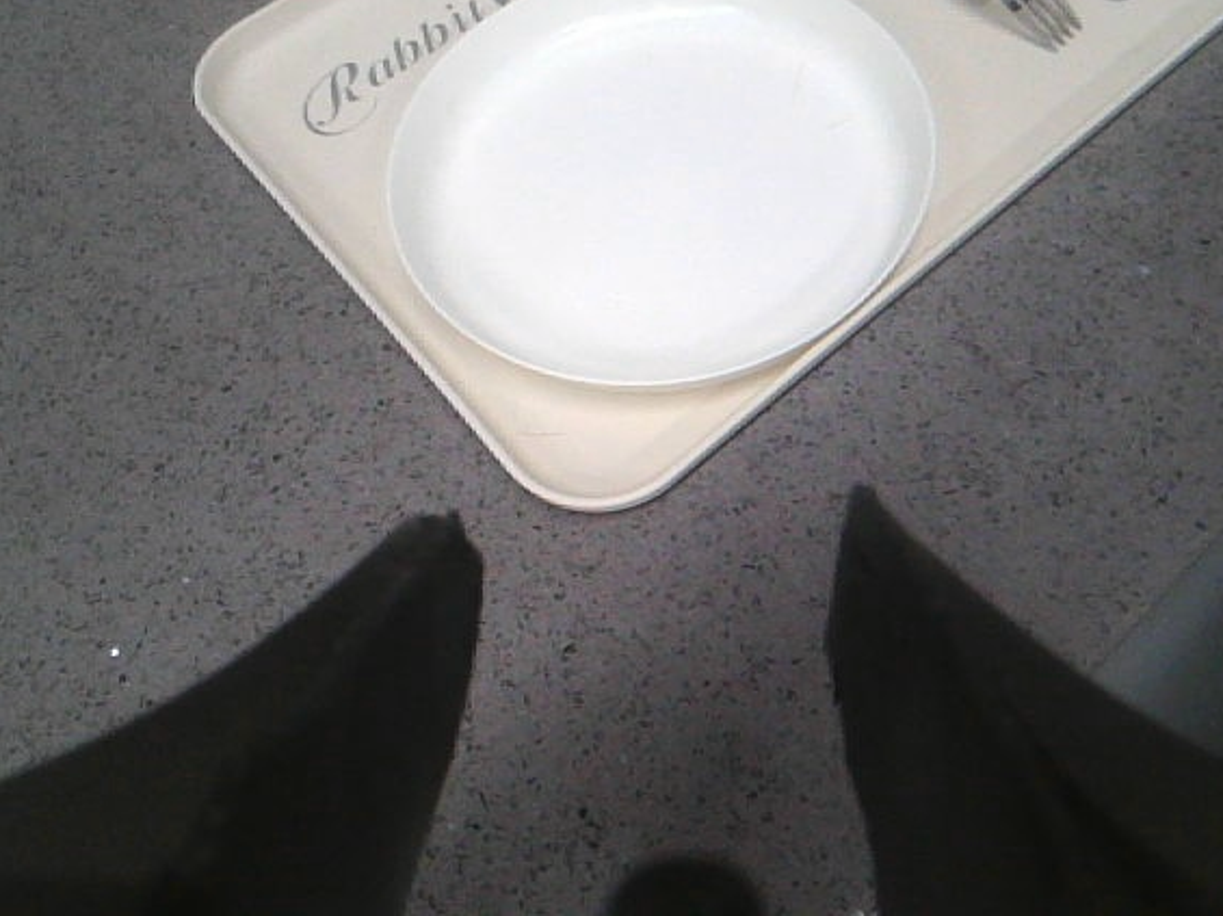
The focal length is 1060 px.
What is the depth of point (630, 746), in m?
0.28
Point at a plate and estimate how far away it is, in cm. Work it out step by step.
Location: (665, 167)
Edges: (388, 173), (931, 173)
Size in the image = 931 - 388 = 543 px
Actual size ≈ 18.3 cm
Distance from the camera = focal length · actual size / size in the image = 1060 · 18.3 / 543 = 35.7 cm
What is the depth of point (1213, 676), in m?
0.27
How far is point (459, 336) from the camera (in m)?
0.35
